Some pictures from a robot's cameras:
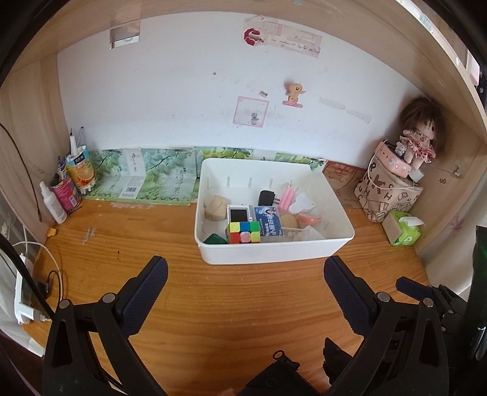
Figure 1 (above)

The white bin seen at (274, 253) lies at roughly 32.6 cm from the camera.
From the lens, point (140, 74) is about 29.7 cm away.
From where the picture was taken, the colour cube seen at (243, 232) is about 32.3 cm away.
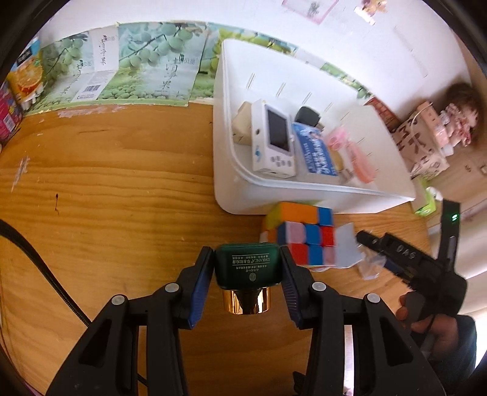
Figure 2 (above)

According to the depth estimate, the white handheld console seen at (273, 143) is 19.3 cm from the camera.
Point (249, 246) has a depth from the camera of 9.9 cm.
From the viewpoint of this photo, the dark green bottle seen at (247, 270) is 9.4 cm away.
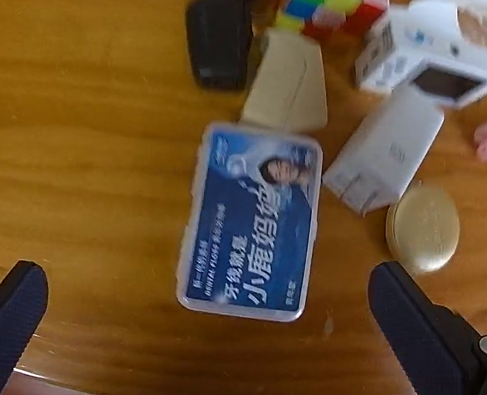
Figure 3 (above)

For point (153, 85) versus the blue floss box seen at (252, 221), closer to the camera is the blue floss box seen at (252, 221).
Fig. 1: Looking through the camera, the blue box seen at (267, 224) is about 38.9 cm away.
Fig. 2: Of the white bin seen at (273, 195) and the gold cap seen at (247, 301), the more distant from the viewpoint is the white bin.
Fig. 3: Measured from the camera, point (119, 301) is 19.1 cm away.
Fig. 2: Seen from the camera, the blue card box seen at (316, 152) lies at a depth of 22.2 cm.
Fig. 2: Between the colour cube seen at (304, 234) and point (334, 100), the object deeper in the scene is point (334, 100).
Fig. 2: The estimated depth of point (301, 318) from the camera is 6.0 cm.
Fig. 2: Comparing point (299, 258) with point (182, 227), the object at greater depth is point (182, 227).
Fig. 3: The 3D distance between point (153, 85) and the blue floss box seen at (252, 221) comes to 10.0 cm.
